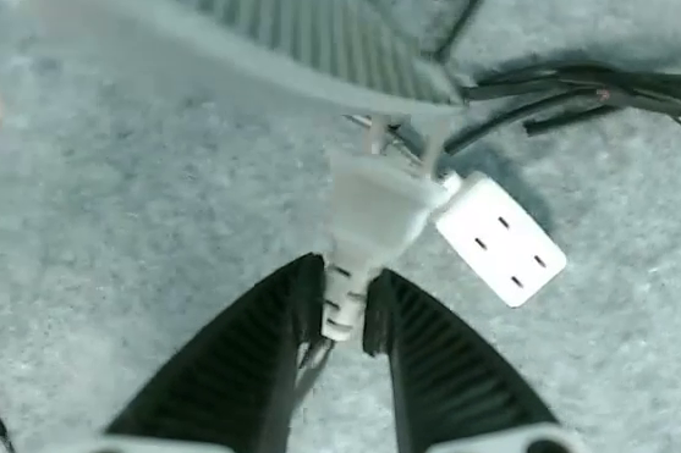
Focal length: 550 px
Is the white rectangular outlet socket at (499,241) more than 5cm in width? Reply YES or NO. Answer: NO
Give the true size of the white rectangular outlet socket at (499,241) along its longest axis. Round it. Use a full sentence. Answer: Taking its longest dimension, the white rectangular outlet socket at (499,241) measures about 5cm.
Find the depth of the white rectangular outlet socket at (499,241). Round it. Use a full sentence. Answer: The z-distance from the camera to the white rectangular outlet socket at (499,241) is 21cm.
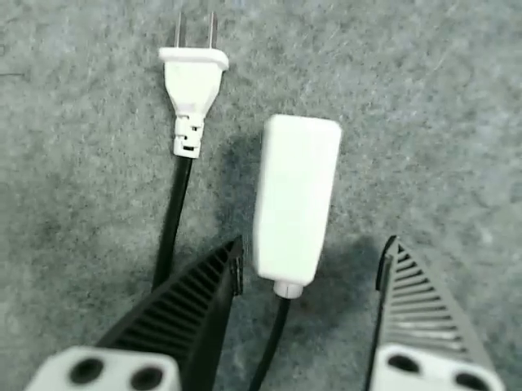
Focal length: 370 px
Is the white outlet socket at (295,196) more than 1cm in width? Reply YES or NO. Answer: YES
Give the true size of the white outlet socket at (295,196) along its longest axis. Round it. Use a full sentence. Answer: Taking its longest dimension, the white outlet socket at (295,196) measures about 5cm.
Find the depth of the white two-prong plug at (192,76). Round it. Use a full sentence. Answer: The z-distance from the camera to the white two-prong plug at (192,76) is 13cm.
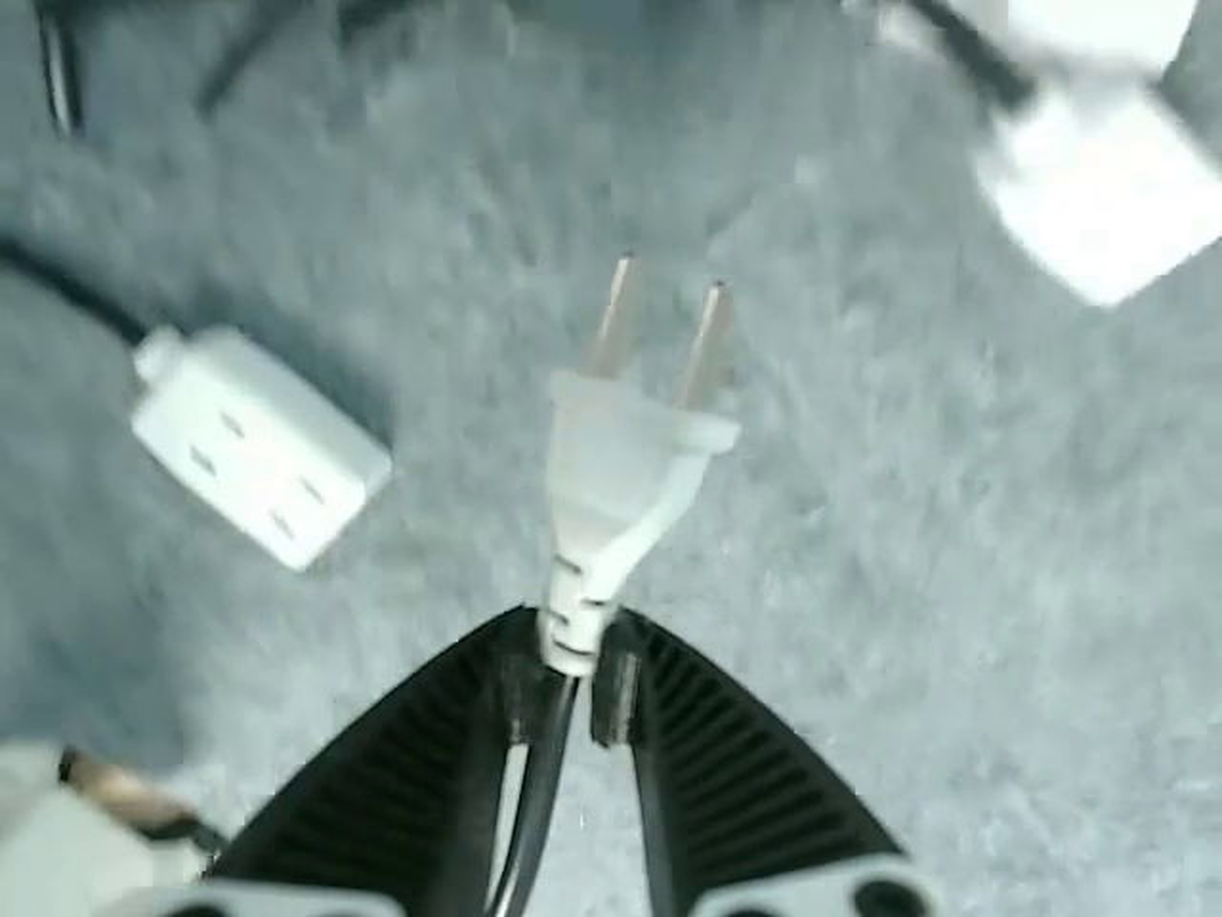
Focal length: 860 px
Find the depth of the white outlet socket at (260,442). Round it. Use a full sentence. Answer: The z-distance from the camera to the white outlet socket at (260,442) is 20cm.
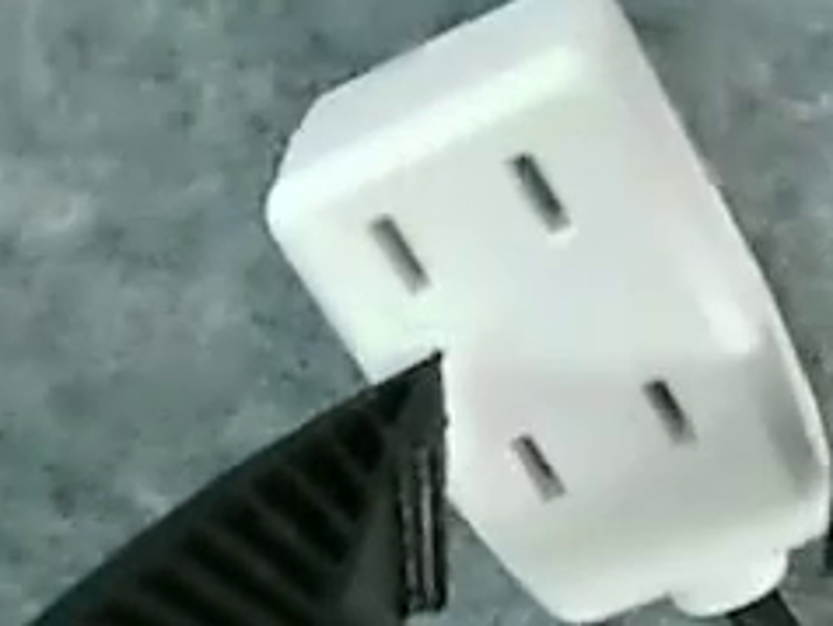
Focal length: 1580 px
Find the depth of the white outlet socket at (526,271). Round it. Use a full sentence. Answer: The z-distance from the camera to the white outlet socket at (526,271) is 12cm.
